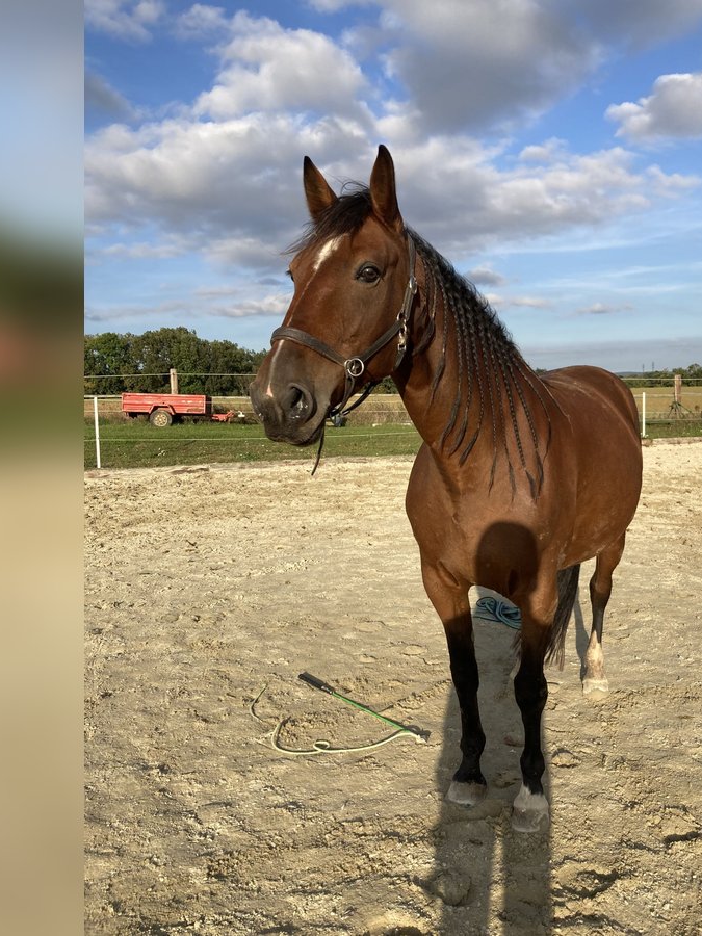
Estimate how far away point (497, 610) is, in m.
5.273
